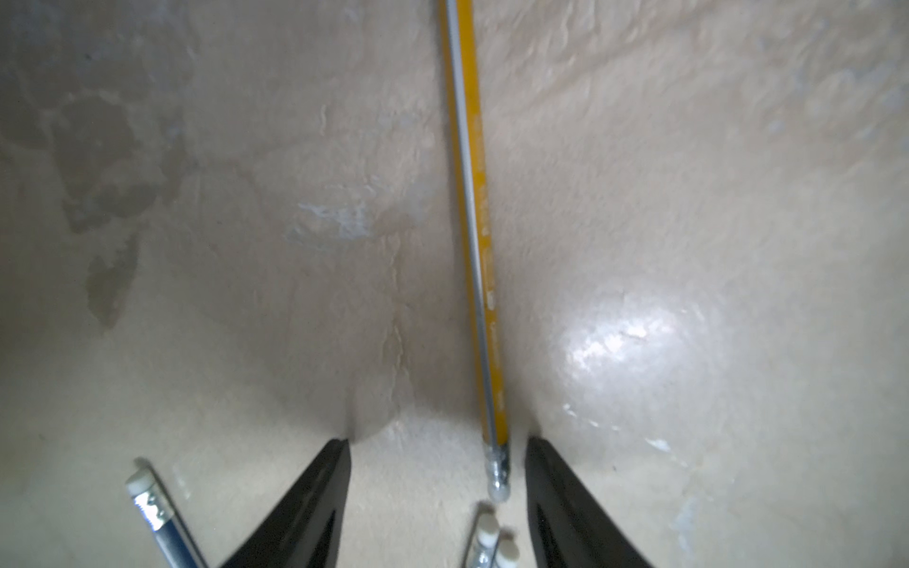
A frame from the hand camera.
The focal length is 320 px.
Vertical end effector aim correction toward the yellow striped pencil at (474, 220) (wrist cam)	up
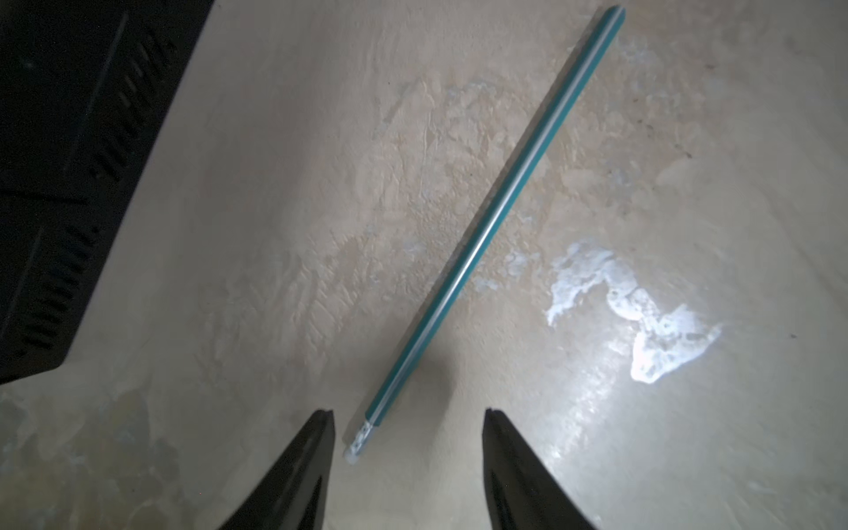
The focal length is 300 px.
Vertical end effector aim correction toward the thin teal-blue pencil at (487, 239) (wrist cam)	up
